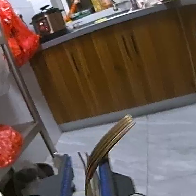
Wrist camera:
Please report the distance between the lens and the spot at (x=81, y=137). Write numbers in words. one hundred sixty-nine centimetres
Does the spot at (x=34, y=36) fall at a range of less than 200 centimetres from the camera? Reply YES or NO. YES
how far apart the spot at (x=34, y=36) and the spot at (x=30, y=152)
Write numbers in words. eighty-three centimetres
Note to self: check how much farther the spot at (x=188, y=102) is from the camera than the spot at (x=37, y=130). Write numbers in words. sixty centimetres
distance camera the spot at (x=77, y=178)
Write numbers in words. one hundred twenty-two centimetres
